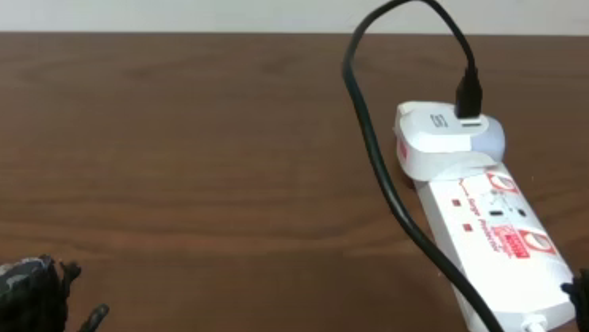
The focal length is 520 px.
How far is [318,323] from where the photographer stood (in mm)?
286

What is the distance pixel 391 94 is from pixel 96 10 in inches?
13.92

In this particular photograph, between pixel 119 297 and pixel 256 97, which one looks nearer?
pixel 119 297

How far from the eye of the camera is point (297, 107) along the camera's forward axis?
468 millimetres

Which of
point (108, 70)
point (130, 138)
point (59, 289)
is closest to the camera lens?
point (59, 289)

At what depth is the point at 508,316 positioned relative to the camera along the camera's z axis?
10.49 inches

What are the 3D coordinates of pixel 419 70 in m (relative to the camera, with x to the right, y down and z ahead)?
(0.131, -0.100, 0.526)

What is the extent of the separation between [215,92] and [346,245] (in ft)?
0.733

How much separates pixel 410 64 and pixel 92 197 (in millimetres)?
342

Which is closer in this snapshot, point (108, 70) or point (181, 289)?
point (181, 289)

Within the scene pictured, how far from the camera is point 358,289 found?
30.3cm

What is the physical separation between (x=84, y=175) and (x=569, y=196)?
35.5 centimetres

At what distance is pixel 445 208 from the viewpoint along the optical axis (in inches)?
12.85

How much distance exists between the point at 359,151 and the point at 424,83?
0.139 meters

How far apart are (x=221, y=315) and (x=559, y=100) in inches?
14.86

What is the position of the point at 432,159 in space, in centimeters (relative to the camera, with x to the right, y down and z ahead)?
(9.4, -0.5, 34.9)

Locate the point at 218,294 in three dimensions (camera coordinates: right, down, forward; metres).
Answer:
(-0.043, 0.072, 0.302)

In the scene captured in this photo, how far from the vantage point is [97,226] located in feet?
1.135

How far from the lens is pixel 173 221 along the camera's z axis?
1.147 ft

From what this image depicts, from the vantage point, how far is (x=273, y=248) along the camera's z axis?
1.081 feet

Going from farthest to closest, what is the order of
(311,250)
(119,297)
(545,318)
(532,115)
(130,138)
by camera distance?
(532,115) > (130,138) > (311,250) > (119,297) > (545,318)

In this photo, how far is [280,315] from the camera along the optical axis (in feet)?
0.954

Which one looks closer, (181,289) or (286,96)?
(181,289)
